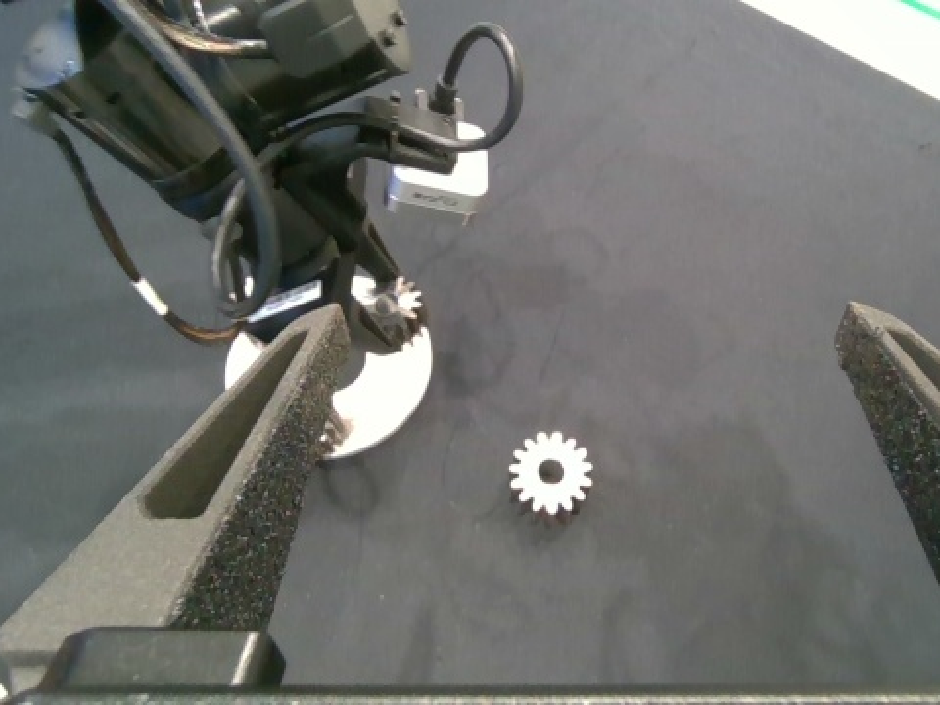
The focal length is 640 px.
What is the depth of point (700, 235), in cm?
49.8
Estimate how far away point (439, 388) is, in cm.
43.1
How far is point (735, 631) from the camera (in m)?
0.368
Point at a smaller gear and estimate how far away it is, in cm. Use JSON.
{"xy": [549, 470], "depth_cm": 40.2}
